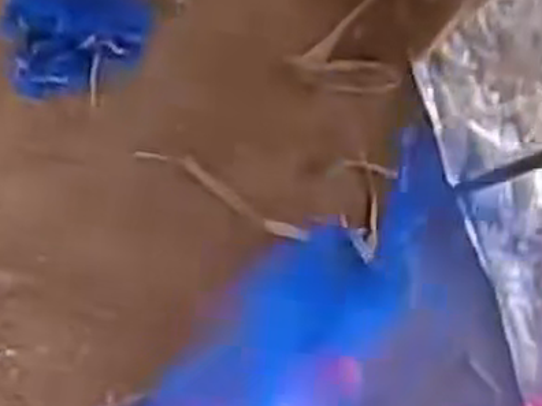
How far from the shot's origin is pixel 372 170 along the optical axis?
958 mm

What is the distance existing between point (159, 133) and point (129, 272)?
0.446 feet

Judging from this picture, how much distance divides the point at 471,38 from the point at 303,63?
6.90 inches

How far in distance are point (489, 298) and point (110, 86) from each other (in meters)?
0.416

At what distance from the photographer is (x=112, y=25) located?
904 millimetres

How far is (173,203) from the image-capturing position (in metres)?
0.928

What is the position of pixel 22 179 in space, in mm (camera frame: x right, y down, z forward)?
(-233, -22, 909)

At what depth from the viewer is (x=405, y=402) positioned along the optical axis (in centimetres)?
90.2

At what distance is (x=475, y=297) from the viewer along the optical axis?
0.938m

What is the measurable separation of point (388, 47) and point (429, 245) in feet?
0.653

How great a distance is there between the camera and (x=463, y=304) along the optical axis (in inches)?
36.81

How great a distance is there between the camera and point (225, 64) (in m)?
0.941

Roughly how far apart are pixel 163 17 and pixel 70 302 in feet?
0.953

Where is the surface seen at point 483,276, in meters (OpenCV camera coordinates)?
(0.206, 0.072, 0.942)

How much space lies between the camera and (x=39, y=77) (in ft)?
2.958

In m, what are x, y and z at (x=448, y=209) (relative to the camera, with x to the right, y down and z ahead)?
(0.170, 0.007, 0.939)

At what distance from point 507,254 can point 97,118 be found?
0.415m

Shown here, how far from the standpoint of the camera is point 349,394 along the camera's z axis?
24.16 inches
